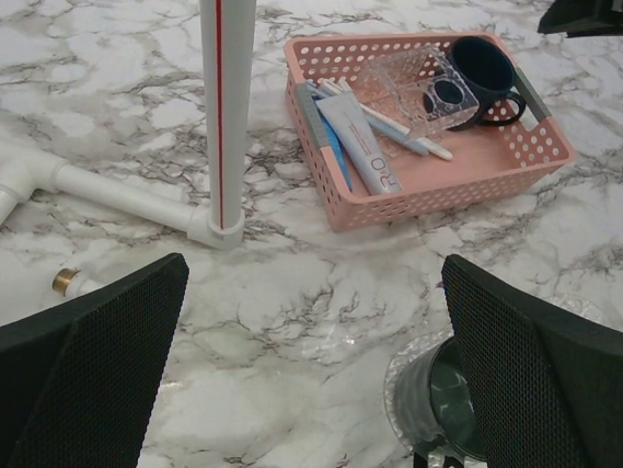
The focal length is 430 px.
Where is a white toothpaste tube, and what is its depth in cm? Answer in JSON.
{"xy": [368, 151], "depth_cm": 47.5}
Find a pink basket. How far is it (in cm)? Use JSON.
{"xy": [439, 200], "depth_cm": 46.2}
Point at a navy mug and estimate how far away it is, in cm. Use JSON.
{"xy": [482, 67], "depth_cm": 55.2}
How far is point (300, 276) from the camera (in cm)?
42.5
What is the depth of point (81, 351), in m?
0.088
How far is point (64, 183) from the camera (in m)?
0.387
